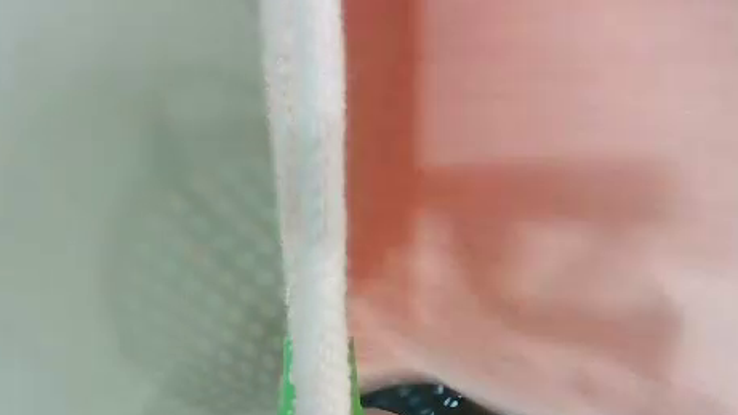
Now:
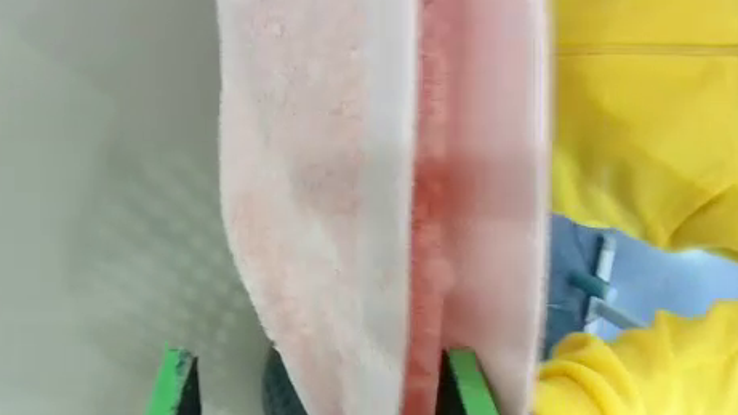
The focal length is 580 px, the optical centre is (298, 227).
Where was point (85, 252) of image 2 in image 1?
[122, 267]
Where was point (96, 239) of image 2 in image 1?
[134, 254]
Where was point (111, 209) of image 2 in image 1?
[150, 222]
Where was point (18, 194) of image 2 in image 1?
[50, 205]
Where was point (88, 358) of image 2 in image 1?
[124, 378]
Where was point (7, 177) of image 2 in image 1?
[38, 186]
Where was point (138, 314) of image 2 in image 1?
[178, 334]
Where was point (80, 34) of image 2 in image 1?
[116, 34]
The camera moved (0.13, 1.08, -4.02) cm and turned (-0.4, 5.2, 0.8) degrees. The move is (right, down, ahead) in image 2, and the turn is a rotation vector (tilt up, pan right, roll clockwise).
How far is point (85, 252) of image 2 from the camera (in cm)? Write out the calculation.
Same point in image 1: (122, 267)
Lens distortion: too large to triangulate
Depth: about 49.5 cm
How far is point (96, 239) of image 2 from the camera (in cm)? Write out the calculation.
Same point in image 1: (134, 254)
Lens distortion: too large to triangulate
Depth: about 49.5 cm
